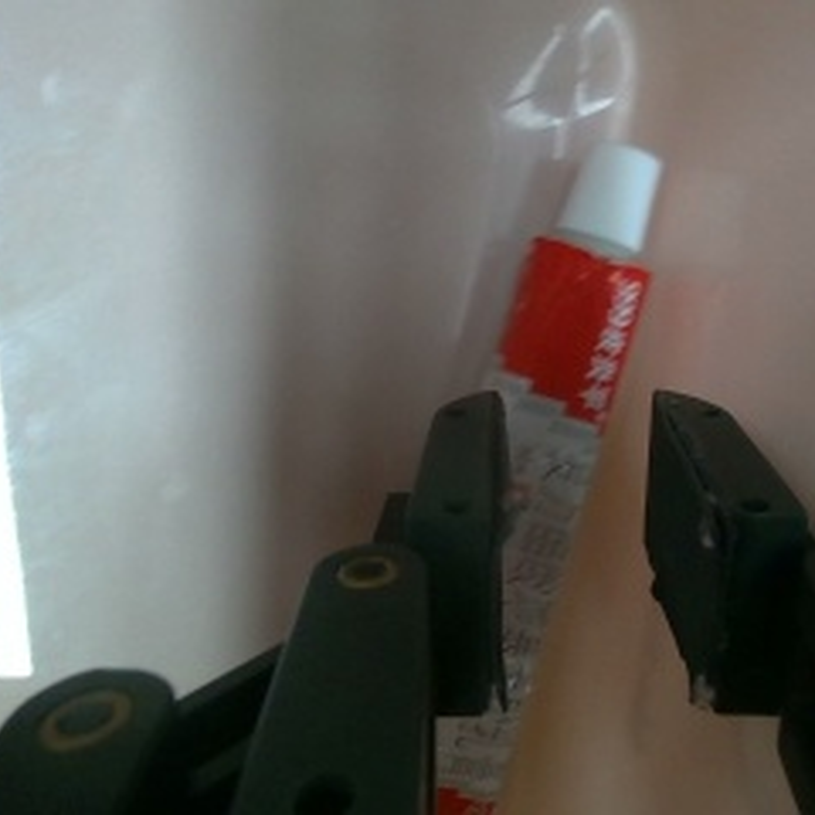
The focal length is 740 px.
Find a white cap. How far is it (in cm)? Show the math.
Position in the image: (612, 191)
Edges: (574, 180), (649, 205)
Span in pixels = √((649 − 574)² + (205 − 180)²) = 79 px
True span ≈ 1.3 cm
Distance from the camera = focal length × true span / span in pixels = 740 × 1.3 / 79 = 12.2 cm
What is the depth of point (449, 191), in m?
0.130
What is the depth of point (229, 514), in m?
0.126
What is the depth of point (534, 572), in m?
0.106
